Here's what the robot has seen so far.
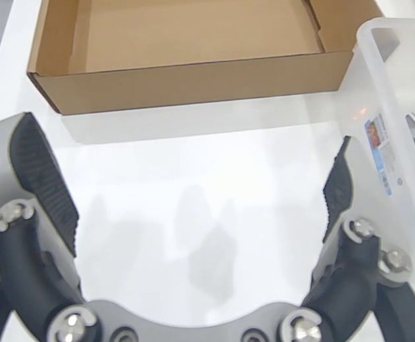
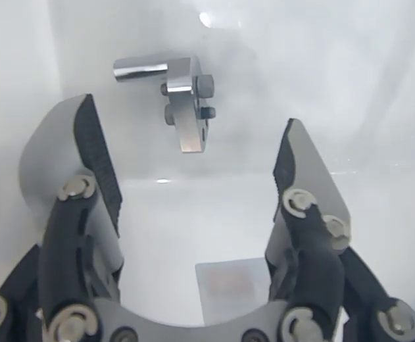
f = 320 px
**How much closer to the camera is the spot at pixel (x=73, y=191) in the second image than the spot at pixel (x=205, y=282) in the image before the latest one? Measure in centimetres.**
17 centimetres.

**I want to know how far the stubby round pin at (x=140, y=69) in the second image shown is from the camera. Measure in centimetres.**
About 12 centimetres.

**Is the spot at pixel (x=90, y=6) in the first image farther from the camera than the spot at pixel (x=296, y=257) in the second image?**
Yep.

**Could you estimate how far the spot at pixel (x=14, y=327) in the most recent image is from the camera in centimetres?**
About 7 centimetres.

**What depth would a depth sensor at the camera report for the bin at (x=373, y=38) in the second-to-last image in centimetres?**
About 25 centimetres.

